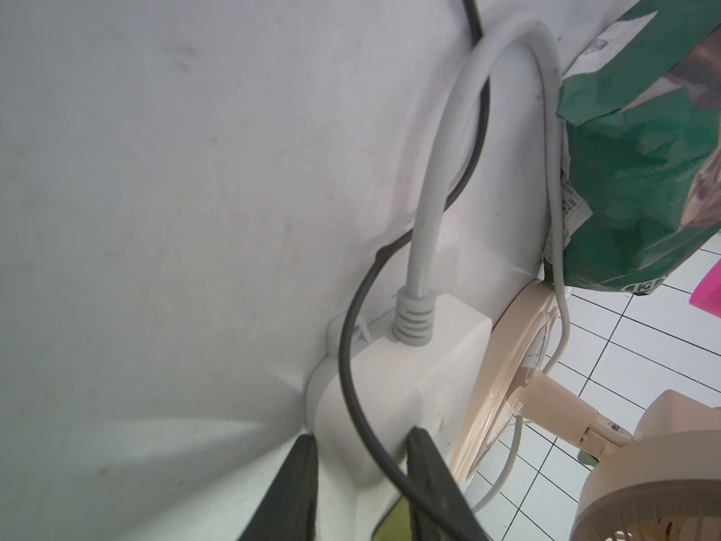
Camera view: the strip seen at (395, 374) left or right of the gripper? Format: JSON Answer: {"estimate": "right"}
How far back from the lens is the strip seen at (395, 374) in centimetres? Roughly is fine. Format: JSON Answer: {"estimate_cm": 8}
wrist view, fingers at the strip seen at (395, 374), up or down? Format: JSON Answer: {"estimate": "up"}
